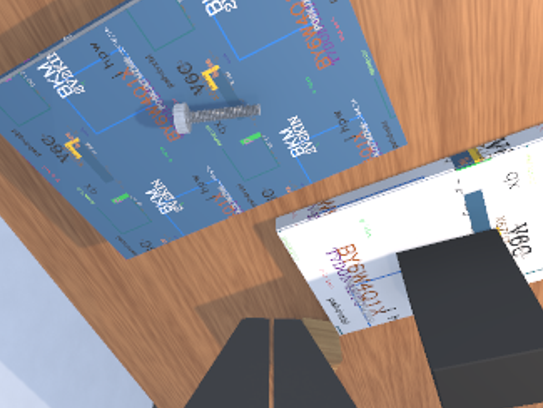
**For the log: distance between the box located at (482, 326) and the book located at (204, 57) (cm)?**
About 19.8 centimetres.

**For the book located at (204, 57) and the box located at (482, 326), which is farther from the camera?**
The box is the more distant one.

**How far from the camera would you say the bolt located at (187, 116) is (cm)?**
Depth: 22.8 centimetres.

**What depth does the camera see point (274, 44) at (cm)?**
Its depth is about 21.6 centimetres.

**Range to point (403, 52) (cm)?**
About 24.5 centimetres.

